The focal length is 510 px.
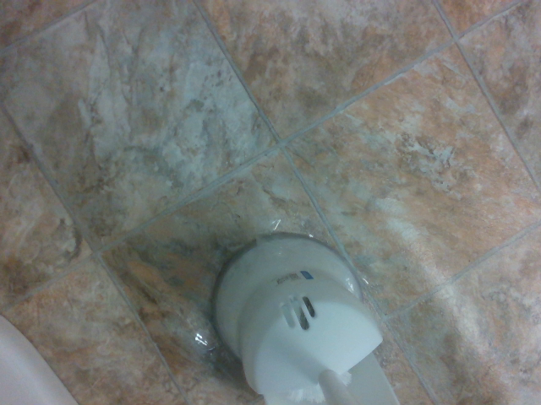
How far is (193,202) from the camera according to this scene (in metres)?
0.478

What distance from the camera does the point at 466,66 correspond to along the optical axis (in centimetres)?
49.5

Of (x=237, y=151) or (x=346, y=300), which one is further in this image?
(x=237, y=151)

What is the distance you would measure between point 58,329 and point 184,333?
4.45 inches

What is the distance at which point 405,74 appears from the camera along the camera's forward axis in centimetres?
48.9

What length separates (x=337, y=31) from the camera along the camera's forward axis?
0.480 metres

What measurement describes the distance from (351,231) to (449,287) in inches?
4.35

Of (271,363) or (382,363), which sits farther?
(382,363)

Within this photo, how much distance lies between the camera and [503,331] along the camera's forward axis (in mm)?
507

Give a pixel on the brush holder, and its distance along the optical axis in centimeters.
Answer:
[292,324], 32.0 centimeters

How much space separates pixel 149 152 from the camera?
471mm

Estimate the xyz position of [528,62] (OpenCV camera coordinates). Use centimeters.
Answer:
(24.8, -13.1, 50.1)

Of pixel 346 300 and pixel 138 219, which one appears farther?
pixel 138 219

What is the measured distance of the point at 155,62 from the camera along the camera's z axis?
18.37 inches

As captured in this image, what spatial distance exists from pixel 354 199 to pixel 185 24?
0.224 meters

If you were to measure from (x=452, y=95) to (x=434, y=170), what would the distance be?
0.243ft

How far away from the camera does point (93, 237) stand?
472 mm

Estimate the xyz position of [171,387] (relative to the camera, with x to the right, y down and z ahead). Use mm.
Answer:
(-95, 178, 482)
